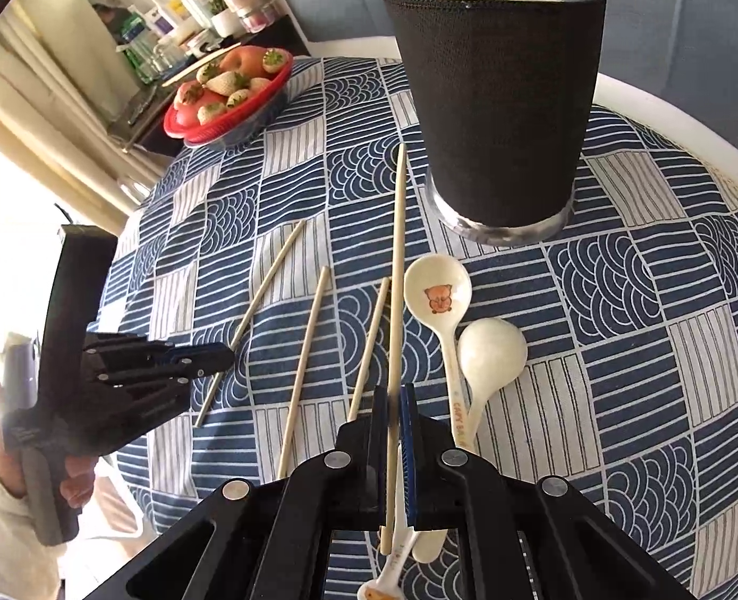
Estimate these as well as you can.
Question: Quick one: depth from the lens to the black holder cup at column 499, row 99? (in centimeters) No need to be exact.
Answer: I'd estimate 11 centimeters.

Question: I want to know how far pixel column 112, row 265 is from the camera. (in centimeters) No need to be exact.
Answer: 38 centimeters from the camera.

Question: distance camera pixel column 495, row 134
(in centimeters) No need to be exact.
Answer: It's 13 centimeters away.

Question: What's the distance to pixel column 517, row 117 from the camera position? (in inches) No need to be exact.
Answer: Its depth is about 5 inches.

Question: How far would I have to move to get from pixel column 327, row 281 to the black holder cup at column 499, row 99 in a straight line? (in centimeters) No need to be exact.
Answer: Roughly 17 centimeters.

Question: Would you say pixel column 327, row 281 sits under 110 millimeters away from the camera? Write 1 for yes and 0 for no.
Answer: 0

